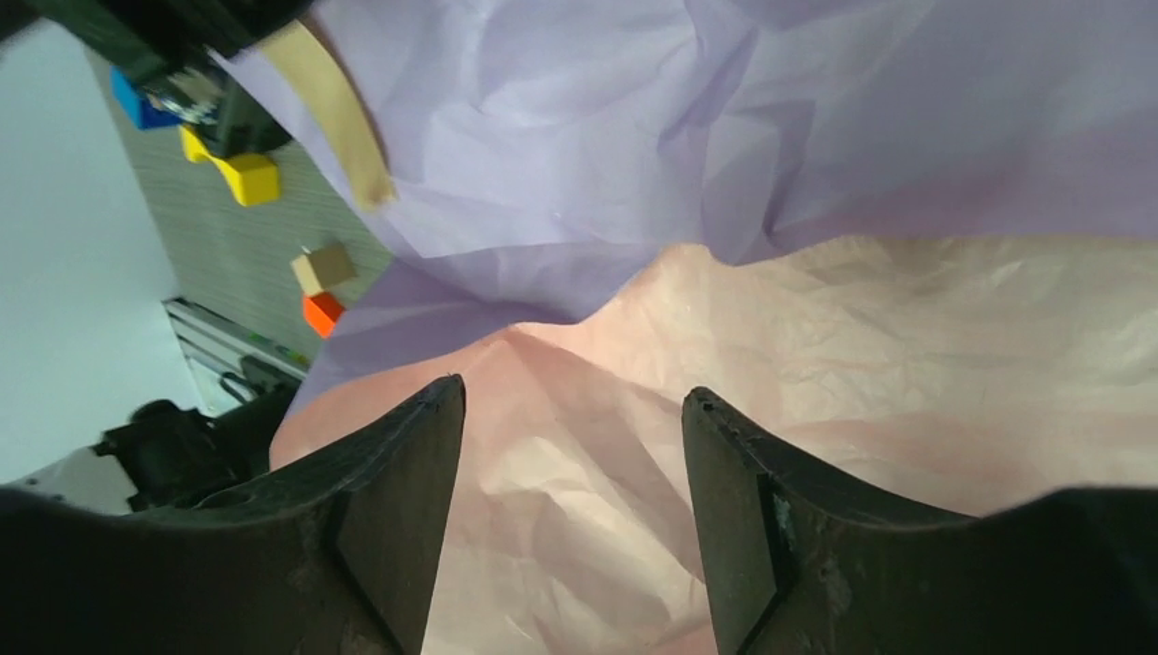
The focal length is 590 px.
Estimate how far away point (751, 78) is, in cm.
15.0
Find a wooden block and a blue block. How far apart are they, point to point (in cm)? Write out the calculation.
Wooden block: pixel (324, 266), depth ~ 36.3 cm
Blue block: pixel (146, 116), depth ~ 42.6 cm
Gap across the image ~ 19.7 cm
Depth gap = 42.6 - 36.3 = 6.3 cm
Total distance = sqrt(gap across the image**2 + depth gap**2) = sqrt(19.7**2 + 6.3**2) = 20.7 cm
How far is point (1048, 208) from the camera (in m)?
0.14
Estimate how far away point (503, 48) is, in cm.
18.3
